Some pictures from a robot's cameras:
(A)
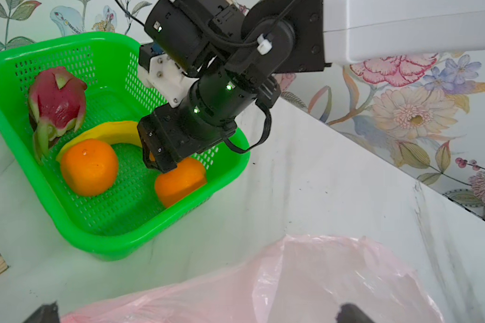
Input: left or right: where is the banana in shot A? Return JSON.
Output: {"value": "left"}
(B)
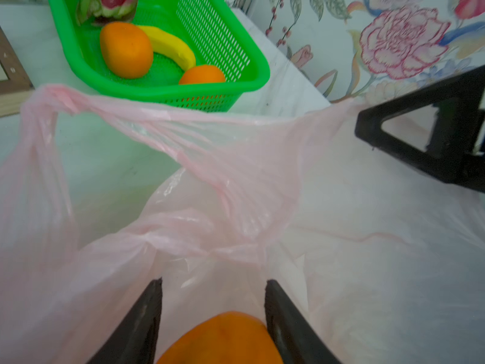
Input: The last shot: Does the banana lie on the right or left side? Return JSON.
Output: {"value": "left"}
